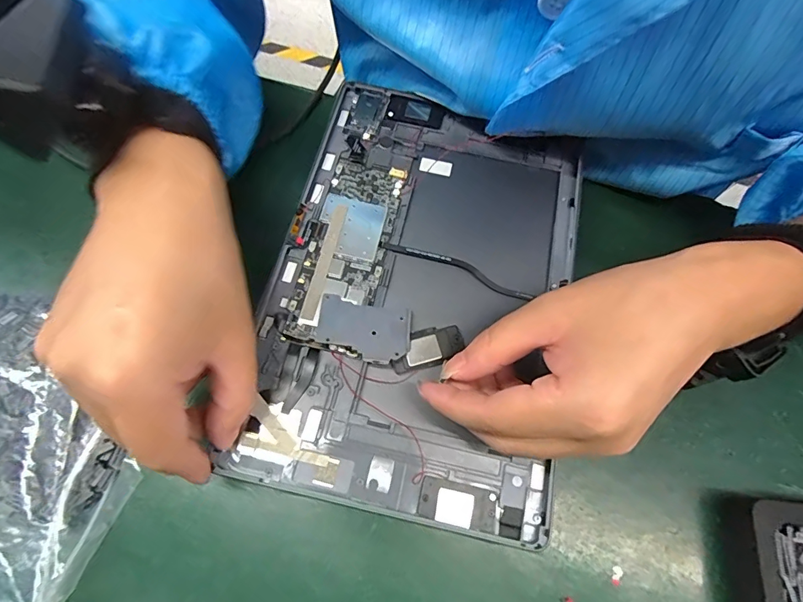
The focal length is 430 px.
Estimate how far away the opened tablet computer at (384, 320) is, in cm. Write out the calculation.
Endpoints: (470, 122), (375, 513)
True size ≈ 23.6 cm
Size in pixels = √((470 - 375)² + (513 - 122)²) = 402 px
Distance = focal length · true size / size in pixels = 430 · 23.6 / 402 = 25.2 cm
